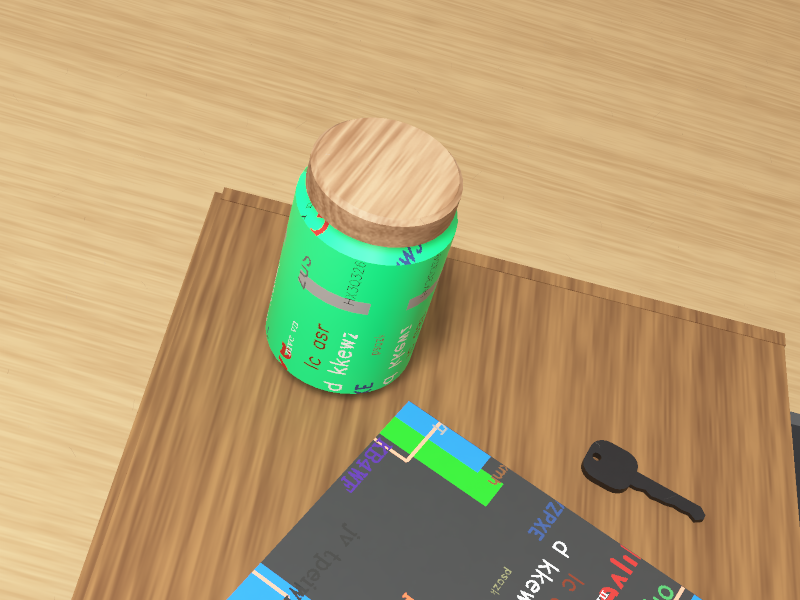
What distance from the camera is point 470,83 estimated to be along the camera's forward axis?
1230 millimetres

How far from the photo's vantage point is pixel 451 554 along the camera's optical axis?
1.624ft

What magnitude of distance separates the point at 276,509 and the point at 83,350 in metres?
0.456

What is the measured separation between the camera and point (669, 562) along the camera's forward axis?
535mm

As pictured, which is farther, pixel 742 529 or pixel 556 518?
pixel 742 529

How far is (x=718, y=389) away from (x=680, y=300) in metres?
0.503

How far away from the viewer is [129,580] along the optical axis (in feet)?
1.567

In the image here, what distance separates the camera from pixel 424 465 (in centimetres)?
51.9

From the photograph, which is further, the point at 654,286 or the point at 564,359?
the point at 654,286

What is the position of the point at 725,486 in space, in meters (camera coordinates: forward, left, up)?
(0.568, -0.139, -0.080)

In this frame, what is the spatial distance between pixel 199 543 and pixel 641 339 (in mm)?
234

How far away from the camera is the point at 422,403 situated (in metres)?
0.561

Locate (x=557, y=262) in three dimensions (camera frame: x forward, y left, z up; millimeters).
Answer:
(1097, -130, 31)

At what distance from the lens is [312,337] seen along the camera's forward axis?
52.7 centimetres

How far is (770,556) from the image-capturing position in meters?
0.549

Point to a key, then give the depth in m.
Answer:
(625, 476), 0.555 m

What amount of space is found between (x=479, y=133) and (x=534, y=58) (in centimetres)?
13.9

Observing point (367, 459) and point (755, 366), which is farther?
point (755, 366)
